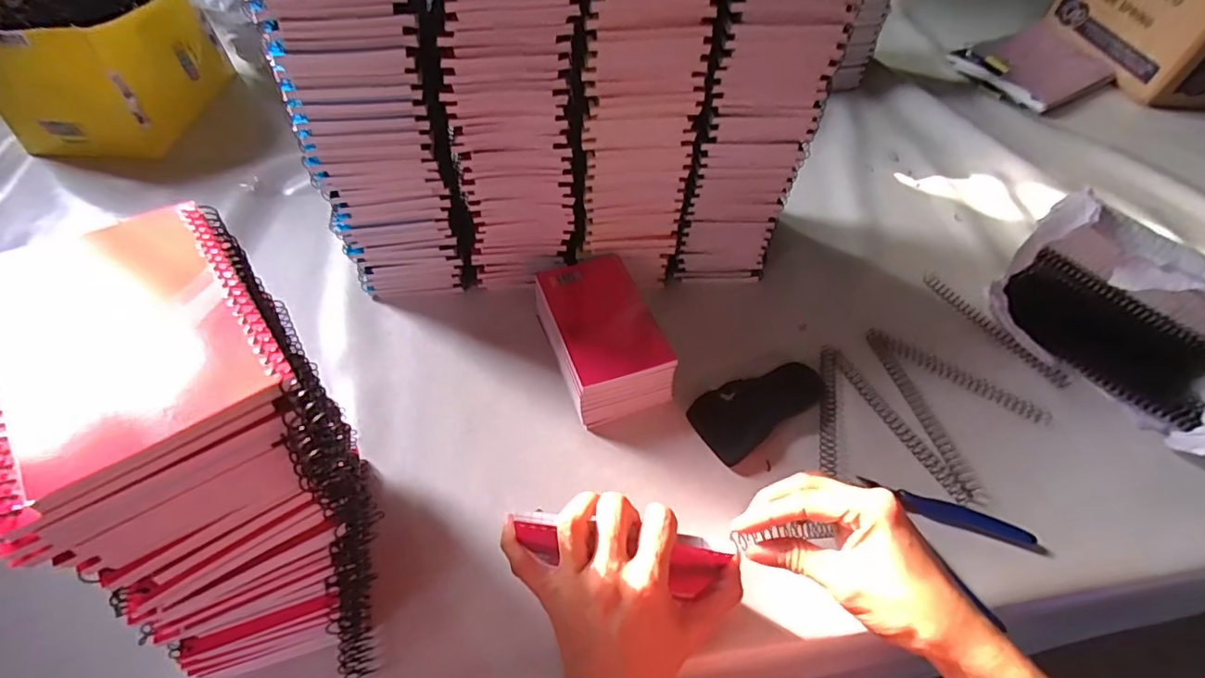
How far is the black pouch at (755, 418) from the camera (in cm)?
46.7
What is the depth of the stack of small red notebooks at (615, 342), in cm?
47.5
